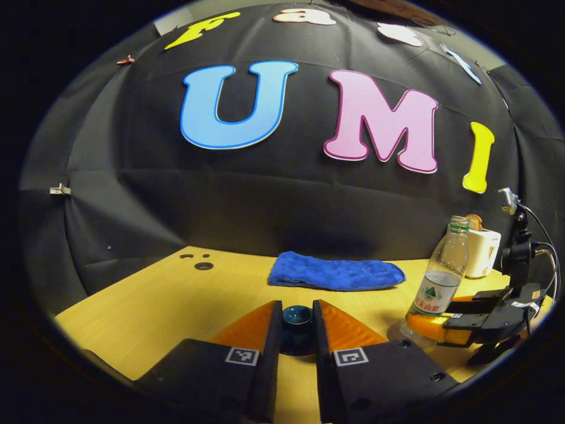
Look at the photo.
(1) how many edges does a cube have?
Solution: 12 edges
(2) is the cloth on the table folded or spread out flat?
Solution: It's folded into a long strip.
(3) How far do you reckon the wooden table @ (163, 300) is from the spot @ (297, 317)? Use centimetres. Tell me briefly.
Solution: It comes to 29.8 cm.
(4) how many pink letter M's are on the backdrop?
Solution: just one
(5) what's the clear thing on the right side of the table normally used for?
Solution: holding drinking water
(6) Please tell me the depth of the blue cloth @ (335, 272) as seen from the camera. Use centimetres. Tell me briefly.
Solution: 43.2 cm, roughly.
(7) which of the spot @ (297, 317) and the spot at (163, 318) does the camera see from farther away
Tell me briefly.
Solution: Probably the spot at (163, 318).
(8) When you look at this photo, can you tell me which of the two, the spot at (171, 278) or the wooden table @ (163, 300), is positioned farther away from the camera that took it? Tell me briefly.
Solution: The spot at (171, 278).
